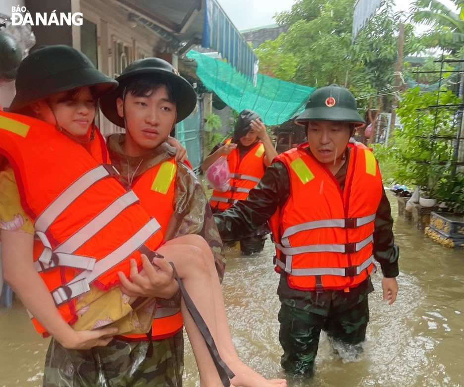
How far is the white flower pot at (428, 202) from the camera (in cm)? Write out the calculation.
Opposite edges: (419, 201), (435, 204)
Actual span ≈ 24.0 cm
Span in pixels = √((435 − 419)² + (204 − 201)²) = 16 px
Focal length ≈ 410 px
Depth = focal length × actual span ÷ span in pixels = 410 × 24.0 ÷ 16 = 615.0 cm
